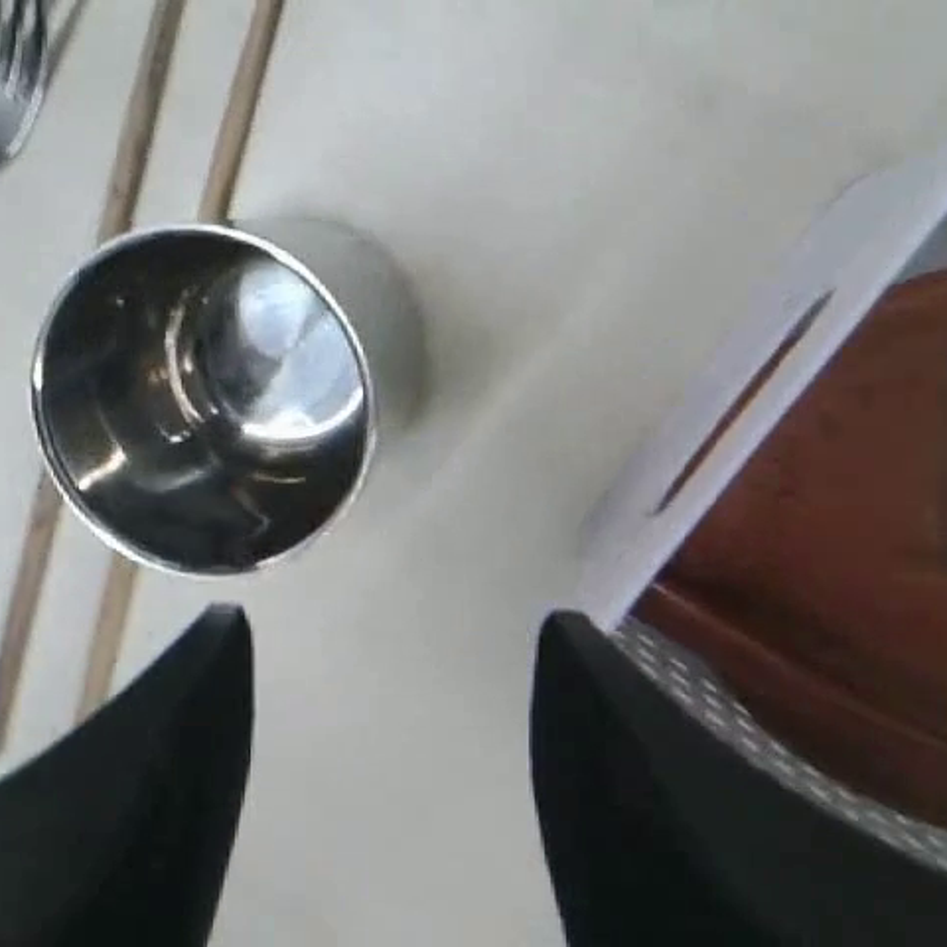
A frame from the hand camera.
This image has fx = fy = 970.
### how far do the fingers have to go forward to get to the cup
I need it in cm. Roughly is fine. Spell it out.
Fourteen centimetres.

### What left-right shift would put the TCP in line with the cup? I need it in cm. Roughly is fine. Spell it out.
Four centimetres left.

